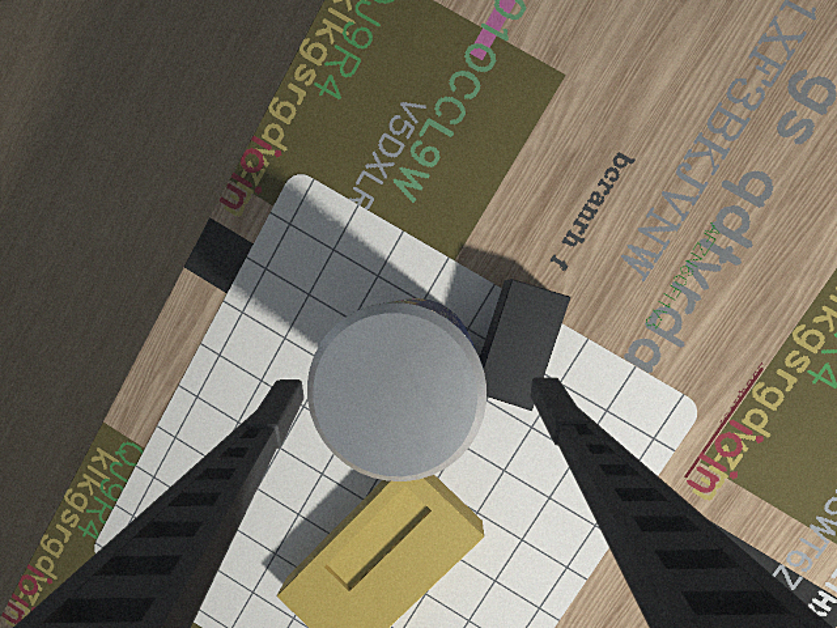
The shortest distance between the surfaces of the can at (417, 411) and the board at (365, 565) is 0.033 m.
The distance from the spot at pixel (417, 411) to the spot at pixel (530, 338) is 0.101 m.
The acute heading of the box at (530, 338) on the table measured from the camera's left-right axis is 73 degrees.
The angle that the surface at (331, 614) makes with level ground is 0 degrees.
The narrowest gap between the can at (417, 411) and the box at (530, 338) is 0.004 m.
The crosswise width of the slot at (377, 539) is 0.024 m.
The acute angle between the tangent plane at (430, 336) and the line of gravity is 90 degrees.
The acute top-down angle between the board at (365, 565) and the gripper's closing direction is 46 degrees.
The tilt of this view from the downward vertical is 6 degrees.
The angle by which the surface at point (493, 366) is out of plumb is 90 degrees.
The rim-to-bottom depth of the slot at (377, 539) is 0.004 m.
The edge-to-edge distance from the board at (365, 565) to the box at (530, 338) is 0.066 m.
